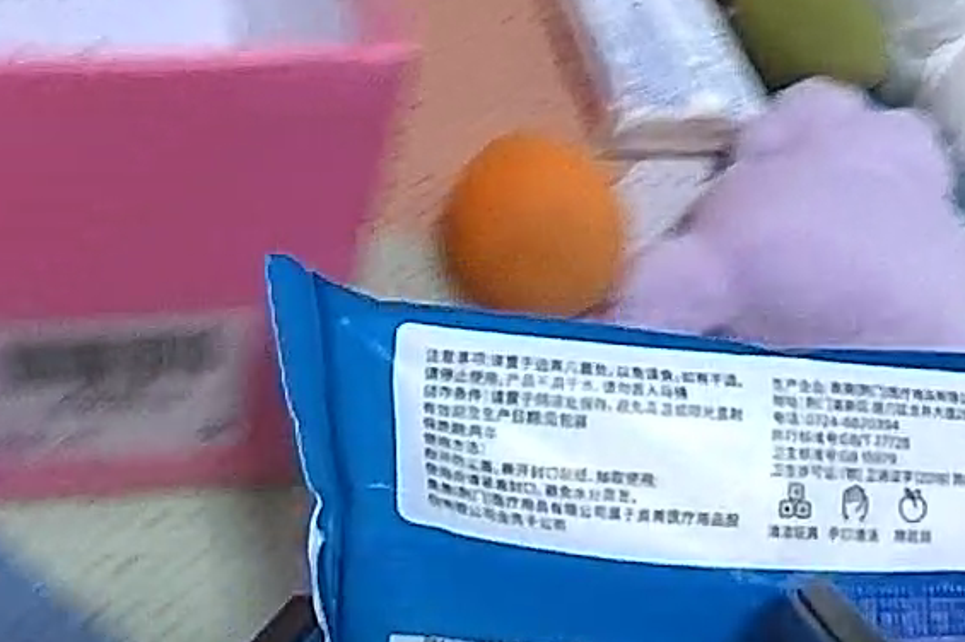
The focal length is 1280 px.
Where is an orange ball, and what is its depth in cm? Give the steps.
Position in the image: (540, 221)
Opposite edges: (439, 212), (629, 233)
Size in the image = sqrt((629 - 439)^2 + (233 - 212)^2) = 191 px
Actual size ≈ 4.3 cm
Depth = focal length * actual size / size in the image = 1280 * 4.3 / 191 = 28.8 cm
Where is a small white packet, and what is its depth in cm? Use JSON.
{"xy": [651, 50], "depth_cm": 34.7}
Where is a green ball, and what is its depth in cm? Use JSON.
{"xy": [813, 33], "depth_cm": 36.0}
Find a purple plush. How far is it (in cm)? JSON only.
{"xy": [813, 229], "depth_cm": 29.2}
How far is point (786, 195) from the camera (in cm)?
30.1
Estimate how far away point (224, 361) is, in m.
0.213
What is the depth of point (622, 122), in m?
0.334
